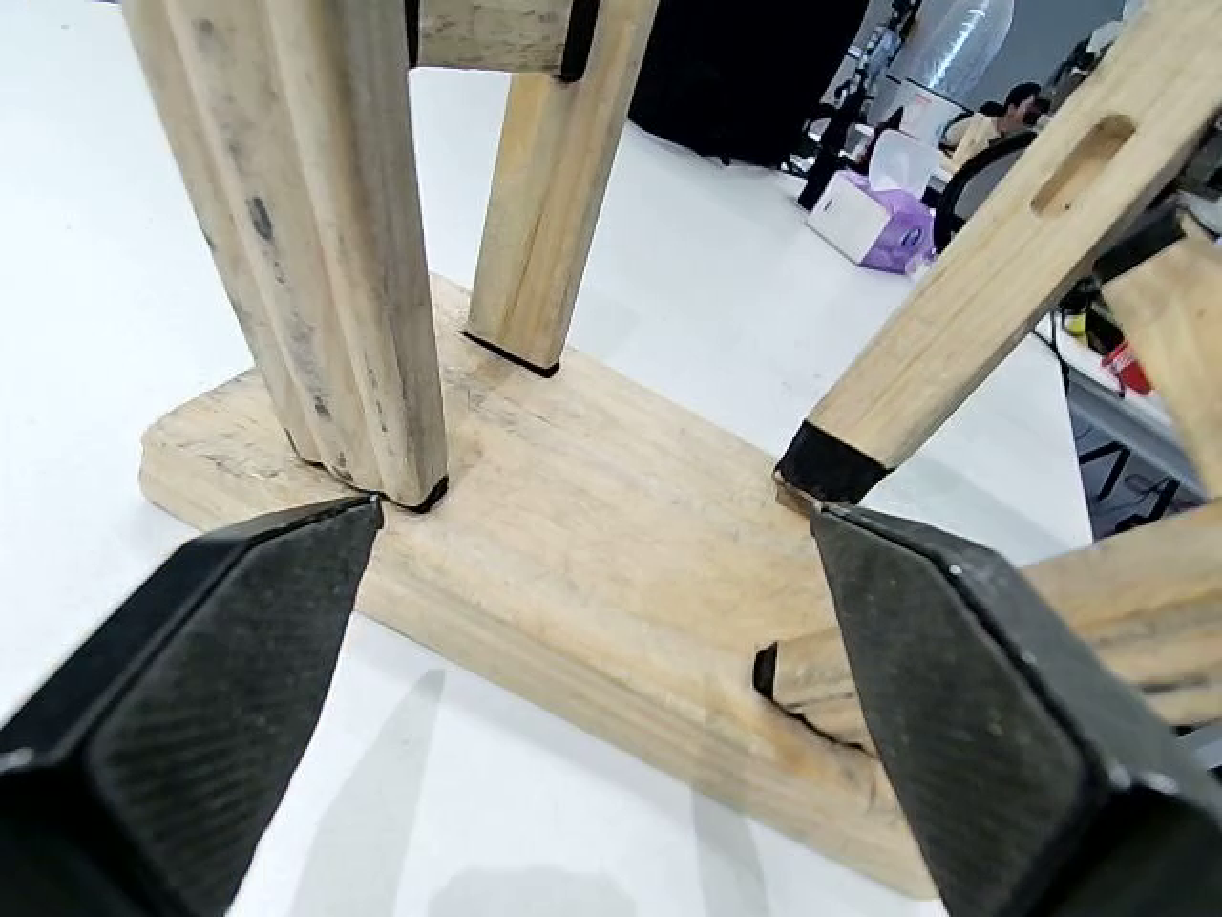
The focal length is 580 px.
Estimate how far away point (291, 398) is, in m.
0.135
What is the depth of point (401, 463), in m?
0.140
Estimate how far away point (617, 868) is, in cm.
14.0
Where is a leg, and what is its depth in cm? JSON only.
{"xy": [562, 125], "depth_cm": 18.1}
